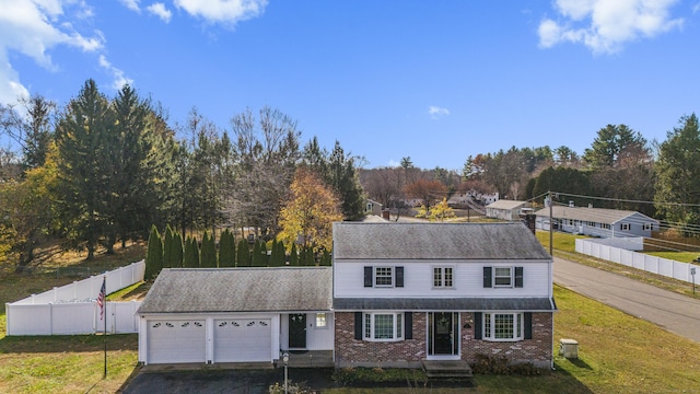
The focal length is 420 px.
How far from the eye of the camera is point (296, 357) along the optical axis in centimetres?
1731

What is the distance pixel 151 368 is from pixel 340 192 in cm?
3954

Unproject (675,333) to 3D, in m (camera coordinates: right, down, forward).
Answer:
(17.00, 7.11, 21.88)

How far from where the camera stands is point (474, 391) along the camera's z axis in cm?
1474

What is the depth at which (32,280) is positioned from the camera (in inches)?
1166

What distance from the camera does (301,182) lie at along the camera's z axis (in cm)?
3766

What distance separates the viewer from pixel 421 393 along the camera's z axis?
14500 millimetres

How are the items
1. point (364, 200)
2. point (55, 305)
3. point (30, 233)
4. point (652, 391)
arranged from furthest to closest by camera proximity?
point (364, 200), point (30, 233), point (55, 305), point (652, 391)

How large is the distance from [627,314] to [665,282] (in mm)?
11288

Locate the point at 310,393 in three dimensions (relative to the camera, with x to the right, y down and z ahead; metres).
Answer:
(-1.38, 6.79, 14.48)

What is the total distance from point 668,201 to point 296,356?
192ft

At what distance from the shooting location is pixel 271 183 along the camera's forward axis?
39.7m

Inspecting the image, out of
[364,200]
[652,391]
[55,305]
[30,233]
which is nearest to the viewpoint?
[652,391]

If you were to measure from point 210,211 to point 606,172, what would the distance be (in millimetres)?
66585

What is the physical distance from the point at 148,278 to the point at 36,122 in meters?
33.6

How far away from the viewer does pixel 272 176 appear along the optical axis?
40.4 meters

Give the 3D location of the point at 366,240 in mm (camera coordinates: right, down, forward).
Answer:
(740, 1886, 18281)

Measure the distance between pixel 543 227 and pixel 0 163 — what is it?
237 feet

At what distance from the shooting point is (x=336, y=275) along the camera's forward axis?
1725 centimetres

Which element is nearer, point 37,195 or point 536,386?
point 536,386

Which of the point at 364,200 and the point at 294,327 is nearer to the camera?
the point at 294,327

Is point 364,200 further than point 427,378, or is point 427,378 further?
point 364,200

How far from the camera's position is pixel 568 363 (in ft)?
56.9
